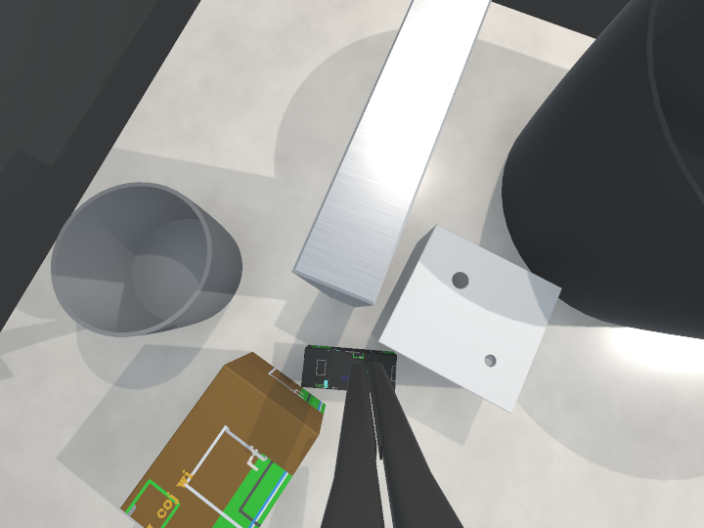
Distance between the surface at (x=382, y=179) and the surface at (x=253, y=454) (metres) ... 0.188
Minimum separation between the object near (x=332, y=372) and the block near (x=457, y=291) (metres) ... 0.004
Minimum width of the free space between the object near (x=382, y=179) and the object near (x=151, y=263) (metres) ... 0.078
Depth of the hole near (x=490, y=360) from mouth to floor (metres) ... 0.004
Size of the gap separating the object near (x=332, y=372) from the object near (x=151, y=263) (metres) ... 0.077
